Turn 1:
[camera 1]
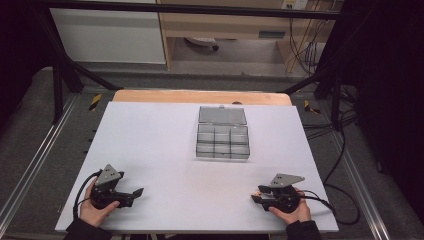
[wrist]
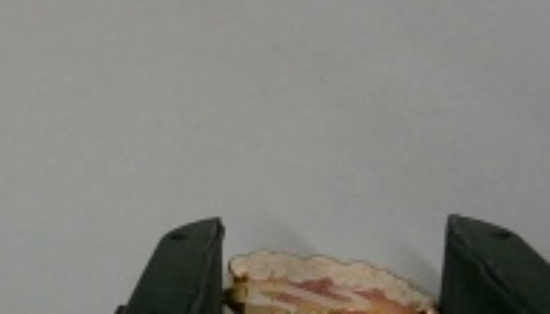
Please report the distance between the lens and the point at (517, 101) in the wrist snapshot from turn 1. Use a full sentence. The depth of the point at (517, 101) in the wrist snapshot from turn 1 is 136 mm.
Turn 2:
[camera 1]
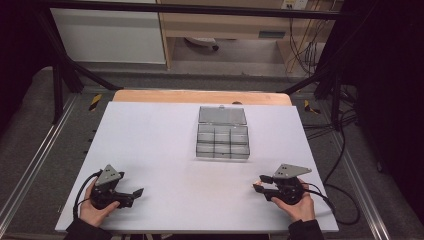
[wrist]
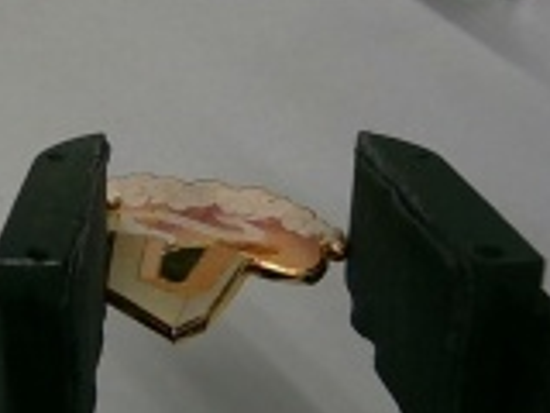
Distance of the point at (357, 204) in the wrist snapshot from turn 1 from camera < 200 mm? Yes
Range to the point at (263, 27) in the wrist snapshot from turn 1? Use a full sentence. The estimated depth of the point at (263, 27) in the wrist snapshot from turn 1 from the camera is 155 mm.
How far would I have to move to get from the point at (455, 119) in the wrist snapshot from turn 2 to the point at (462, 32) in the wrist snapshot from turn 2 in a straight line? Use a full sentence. The Euclidean distance from the point at (455, 119) in the wrist snapshot from turn 2 to the point at (462, 32) in the wrist snapshot from turn 2 measures 27 mm.
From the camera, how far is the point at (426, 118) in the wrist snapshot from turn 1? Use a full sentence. The point at (426, 118) in the wrist snapshot from turn 1 sits 136 mm from the camera.
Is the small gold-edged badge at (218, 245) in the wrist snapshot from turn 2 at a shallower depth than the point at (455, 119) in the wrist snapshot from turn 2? Yes
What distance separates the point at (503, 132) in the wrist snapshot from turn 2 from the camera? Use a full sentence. Measured from the camera, the point at (503, 132) in the wrist snapshot from turn 2 is 180 mm away.
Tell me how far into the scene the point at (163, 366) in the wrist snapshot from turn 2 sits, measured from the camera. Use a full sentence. Seen from the camera, the point at (163, 366) in the wrist snapshot from turn 2 lies at a depth of 149 mm.
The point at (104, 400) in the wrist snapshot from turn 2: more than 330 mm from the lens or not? No
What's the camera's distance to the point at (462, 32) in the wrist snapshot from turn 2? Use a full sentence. The point at (462, 32) in the wrist snapshot from turn 2 appears at a camera distance of 193 mm.
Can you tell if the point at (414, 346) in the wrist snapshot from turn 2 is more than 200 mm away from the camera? No
